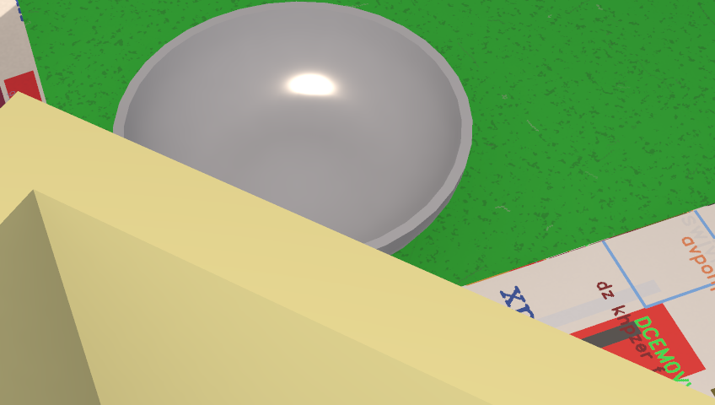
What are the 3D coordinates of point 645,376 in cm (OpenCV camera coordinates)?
(3.2, 2.0, 14.9)

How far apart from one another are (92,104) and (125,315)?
0.794 feet

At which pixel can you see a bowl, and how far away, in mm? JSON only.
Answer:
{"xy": [310, 116], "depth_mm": 402}

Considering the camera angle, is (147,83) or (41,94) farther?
(147,83)

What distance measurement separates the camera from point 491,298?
349 millimetres

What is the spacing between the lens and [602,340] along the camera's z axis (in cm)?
34.0

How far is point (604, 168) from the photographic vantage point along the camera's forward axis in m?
0.392

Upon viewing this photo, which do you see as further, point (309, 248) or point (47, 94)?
point (47, 94)

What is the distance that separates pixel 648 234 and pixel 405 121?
0.261 ft

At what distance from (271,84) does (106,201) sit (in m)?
0.241

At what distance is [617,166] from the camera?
393mm

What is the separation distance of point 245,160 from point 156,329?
215mm

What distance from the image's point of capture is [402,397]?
0.156 metres

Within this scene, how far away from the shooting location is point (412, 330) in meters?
0.153

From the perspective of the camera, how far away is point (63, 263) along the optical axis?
0.178 metres

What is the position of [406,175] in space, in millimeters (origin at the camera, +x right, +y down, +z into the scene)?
(14, -8, 383)

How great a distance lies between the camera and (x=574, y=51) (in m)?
0.424
